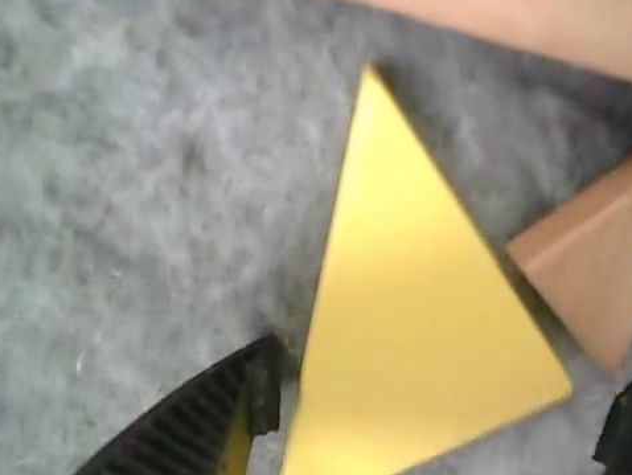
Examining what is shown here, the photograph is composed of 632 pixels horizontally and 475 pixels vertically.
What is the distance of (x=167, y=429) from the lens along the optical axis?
95 mm

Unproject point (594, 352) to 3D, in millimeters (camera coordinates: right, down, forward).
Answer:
(51, 21, 111)

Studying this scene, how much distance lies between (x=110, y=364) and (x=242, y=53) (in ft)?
0.226

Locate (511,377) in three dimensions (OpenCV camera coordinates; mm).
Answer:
(37, 27, 115)

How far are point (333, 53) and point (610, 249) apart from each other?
0.055m

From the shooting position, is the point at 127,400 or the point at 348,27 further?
the point at 127,400

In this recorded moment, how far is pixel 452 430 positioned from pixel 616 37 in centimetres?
7.8

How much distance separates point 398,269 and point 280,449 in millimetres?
54

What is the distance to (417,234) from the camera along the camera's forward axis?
103 millimetres

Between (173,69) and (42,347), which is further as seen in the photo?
(42,347)

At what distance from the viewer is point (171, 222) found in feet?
0.353

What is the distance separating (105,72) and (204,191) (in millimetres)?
25

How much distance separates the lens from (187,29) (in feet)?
0.305

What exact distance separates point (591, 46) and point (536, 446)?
0.088 m

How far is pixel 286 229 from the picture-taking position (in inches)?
4.24

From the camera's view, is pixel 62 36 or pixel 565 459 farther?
pixel 565 459

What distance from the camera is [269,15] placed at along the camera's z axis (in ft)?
0.302

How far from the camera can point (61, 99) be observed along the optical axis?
0.098 meters

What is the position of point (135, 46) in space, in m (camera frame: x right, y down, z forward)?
(-0.028, -0.030, 0.094)

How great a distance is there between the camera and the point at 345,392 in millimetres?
119

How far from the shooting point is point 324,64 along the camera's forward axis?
9.5 centimetres
